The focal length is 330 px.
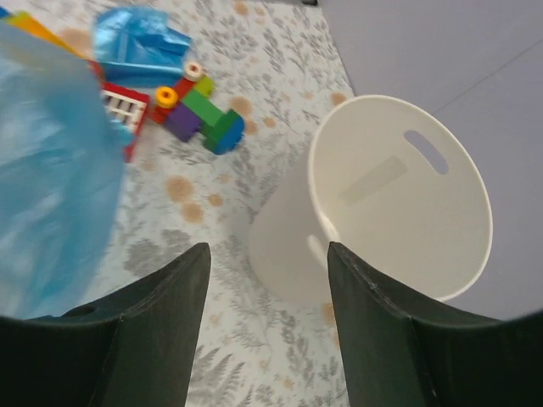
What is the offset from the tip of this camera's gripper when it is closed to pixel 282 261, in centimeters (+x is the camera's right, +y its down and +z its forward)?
(1.2, 3.9, 20.8)

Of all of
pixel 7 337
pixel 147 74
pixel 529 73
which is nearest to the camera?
pixel 7 337

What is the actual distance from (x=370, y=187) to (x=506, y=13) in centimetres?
26.7

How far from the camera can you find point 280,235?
338mm

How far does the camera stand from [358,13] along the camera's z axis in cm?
62.1

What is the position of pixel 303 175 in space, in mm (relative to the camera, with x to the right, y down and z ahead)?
(25, -26, 271)

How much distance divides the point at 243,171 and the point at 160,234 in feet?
0.513

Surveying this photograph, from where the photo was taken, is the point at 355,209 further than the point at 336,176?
Yes

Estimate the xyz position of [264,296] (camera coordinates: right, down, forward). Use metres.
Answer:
(-0.011, 0.124, 0.466)

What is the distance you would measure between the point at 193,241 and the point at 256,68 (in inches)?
13.27

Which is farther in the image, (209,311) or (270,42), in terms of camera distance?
(270,42)

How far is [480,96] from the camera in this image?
44.7 centimetres

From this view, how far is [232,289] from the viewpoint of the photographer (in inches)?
17.87

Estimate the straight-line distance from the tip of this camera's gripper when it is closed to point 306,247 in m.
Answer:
0.143

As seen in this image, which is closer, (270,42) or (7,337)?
(7,337)

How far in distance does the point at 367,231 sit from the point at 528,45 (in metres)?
0.292

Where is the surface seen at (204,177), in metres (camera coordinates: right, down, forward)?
(-0.100, -0.044, 0.493)

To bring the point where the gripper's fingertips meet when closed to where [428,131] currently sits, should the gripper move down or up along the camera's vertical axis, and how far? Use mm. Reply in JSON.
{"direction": "up", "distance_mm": 98}

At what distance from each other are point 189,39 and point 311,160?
0.397 metres

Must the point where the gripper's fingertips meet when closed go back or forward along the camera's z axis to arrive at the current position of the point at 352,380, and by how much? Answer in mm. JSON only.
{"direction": "back", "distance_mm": 43}

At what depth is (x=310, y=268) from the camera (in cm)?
30.5

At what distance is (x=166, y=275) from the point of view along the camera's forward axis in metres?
0.102

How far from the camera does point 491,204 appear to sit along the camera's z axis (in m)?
0.457

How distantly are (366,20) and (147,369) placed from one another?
68.3 centimetres

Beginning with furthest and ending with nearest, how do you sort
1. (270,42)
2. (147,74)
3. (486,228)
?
(270,42) > (147,74) > (486,228)

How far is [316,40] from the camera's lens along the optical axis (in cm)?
67.3

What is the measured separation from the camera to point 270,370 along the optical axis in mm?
435
